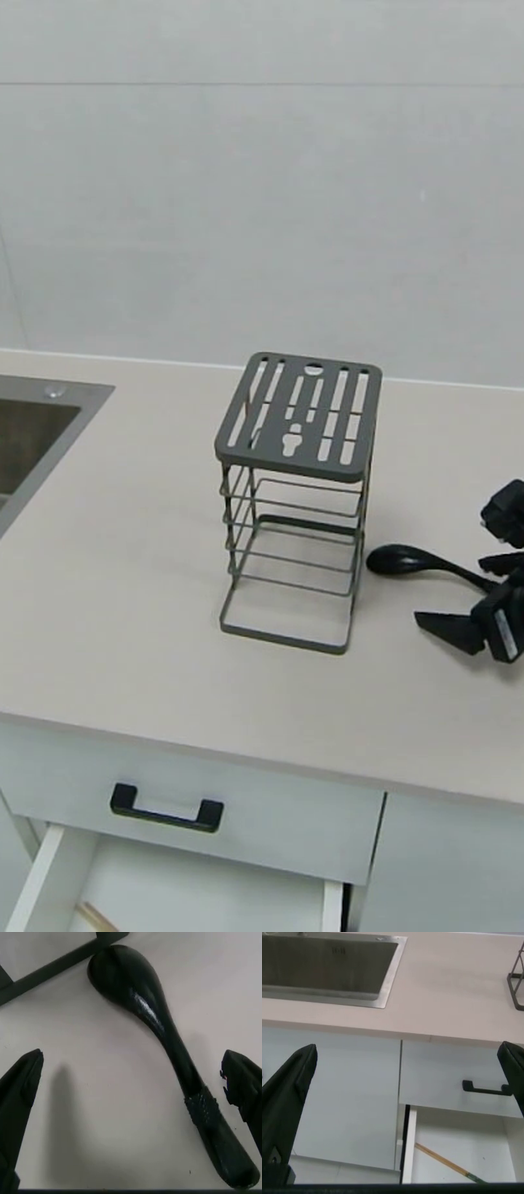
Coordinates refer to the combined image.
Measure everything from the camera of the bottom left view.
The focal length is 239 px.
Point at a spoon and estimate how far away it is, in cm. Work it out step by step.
Pixel: (134, 986)
Endpoints: (104, 949), (258, 1180)
Size in pixels = √((258 - 104)² + (1180 - 949)²) = 278 px
Actual size ≈ 16.0 cm
Depth = focal length × actual size / size in pixels = 239 × 16.0 / 278 = 13.8 cm
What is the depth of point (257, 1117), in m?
0.091
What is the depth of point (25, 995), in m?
0.165
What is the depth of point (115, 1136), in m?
0.137
